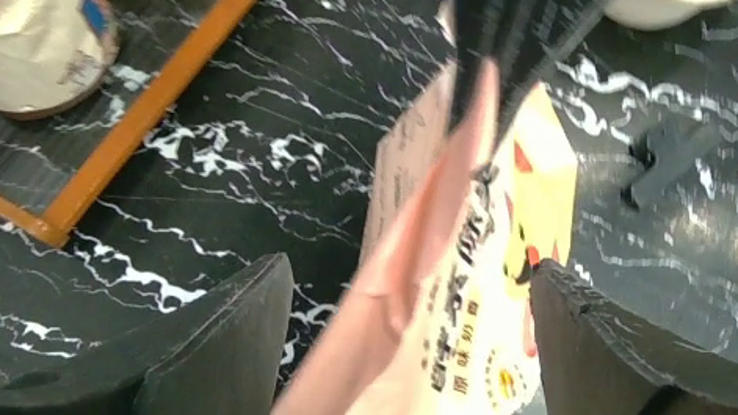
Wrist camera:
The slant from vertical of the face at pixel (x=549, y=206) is 42°.
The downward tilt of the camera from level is 72°.
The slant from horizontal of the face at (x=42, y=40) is 85°.
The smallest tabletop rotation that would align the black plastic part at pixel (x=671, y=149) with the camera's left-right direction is 38°.
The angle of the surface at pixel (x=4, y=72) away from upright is 2°.
